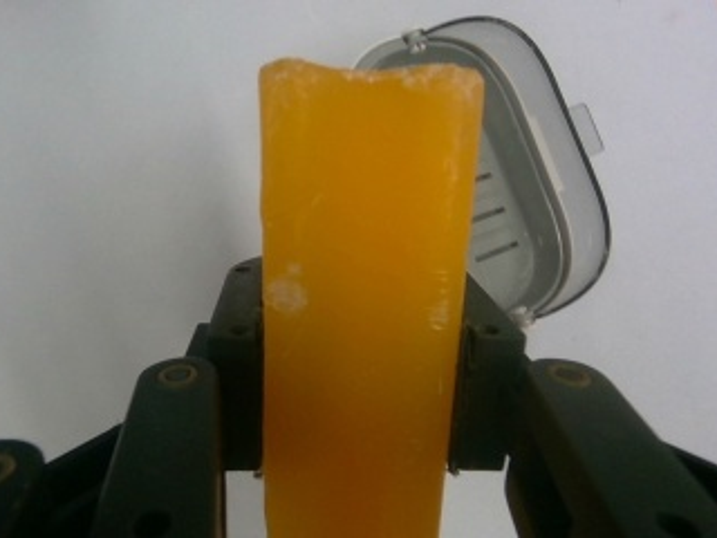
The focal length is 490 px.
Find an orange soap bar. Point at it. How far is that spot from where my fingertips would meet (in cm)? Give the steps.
Where the fingertips would meet: pixel (340, 297), depth ≈ 11.2 cm
Orange soap bar: pixel (370, 131), depth ≈ 6.8 cm
Ahead = object depth - fingertip depth = 6.8 - 11.2 = -4.4 cm
Right of the fingertips ≈ 0.1 cm
Down from the fingertips ≈ -2.6 cm
Total distance = sqrt(ahead^2 + right^2 + down^2) = sqrt((-4.4)^2 + 0.1^2 + (-2.6)^2) = 5.1 cm
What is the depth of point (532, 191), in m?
0.211
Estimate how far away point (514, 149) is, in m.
0.212
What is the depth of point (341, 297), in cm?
7.3
